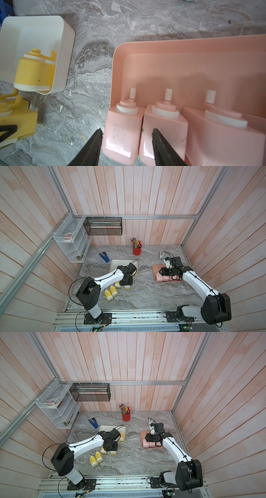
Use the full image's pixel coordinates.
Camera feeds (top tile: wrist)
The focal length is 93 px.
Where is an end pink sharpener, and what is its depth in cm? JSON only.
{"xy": [122, 129], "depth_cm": 12.6}
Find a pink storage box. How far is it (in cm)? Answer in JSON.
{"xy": [187, 57], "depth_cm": 18.0}
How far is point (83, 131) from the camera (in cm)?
23.8
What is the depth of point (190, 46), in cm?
16.0
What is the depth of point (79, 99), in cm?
24.7
